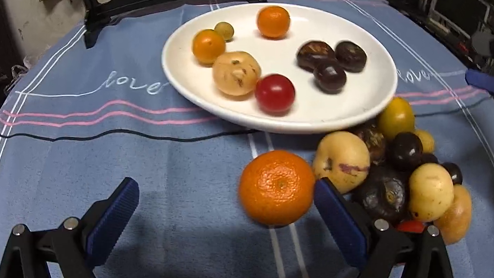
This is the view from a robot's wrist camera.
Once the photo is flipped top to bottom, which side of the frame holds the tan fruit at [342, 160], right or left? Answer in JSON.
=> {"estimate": "right"}
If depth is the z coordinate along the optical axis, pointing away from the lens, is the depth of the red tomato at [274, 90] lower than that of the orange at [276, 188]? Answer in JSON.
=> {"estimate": "no"}
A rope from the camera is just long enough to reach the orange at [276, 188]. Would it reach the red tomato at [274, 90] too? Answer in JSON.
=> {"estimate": "no"}
